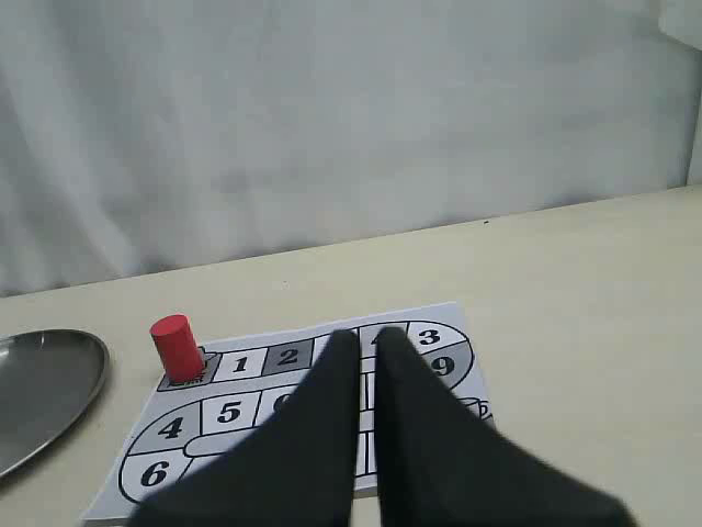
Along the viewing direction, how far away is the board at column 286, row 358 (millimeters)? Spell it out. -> five hundred thirteen millimetres
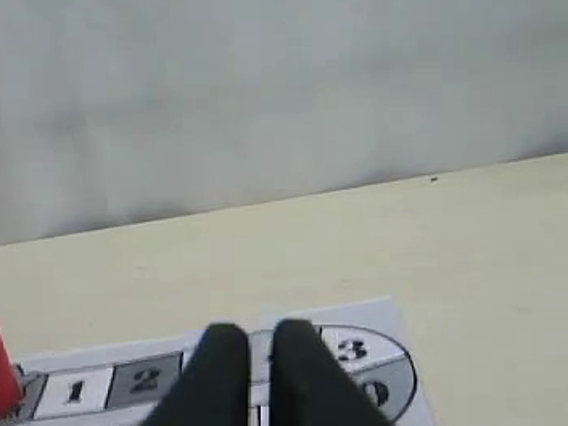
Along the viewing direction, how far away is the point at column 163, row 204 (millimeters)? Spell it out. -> seven hundred forty millimetres
